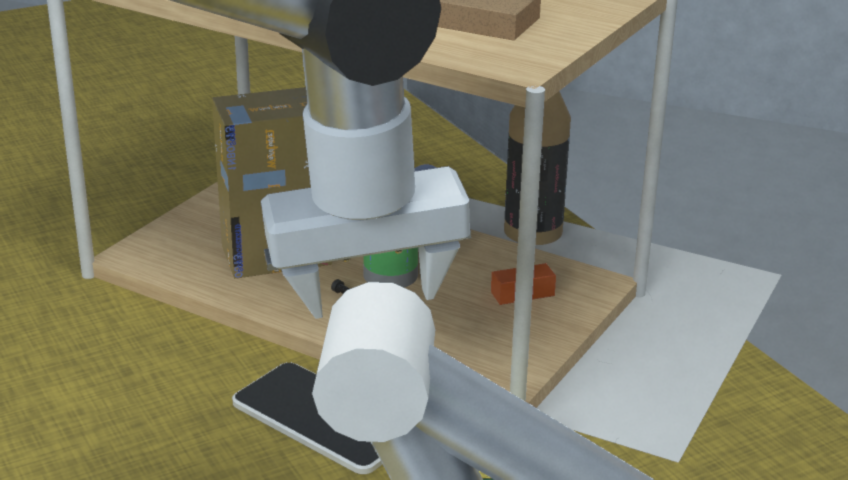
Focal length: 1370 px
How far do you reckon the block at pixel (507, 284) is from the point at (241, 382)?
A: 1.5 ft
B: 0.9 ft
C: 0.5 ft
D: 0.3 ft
B
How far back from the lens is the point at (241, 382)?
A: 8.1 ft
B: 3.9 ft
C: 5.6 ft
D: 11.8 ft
B
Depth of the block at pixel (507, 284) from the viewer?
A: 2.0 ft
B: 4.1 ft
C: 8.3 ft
B
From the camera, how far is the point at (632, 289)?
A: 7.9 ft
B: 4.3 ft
B
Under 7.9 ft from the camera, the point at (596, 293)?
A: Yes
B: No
A
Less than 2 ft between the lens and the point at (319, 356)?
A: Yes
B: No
B
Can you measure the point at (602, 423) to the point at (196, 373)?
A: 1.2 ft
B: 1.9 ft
A
